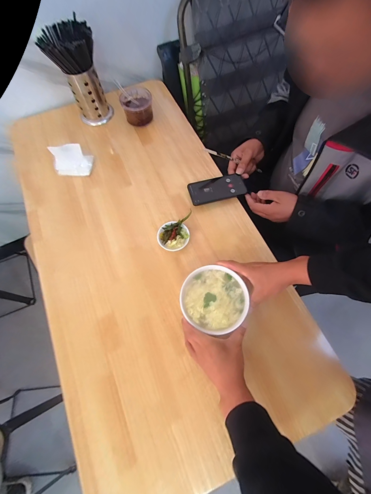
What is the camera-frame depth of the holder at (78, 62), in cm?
74.2
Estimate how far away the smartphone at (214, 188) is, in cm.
67.9
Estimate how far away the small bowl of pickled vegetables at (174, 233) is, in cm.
62.3
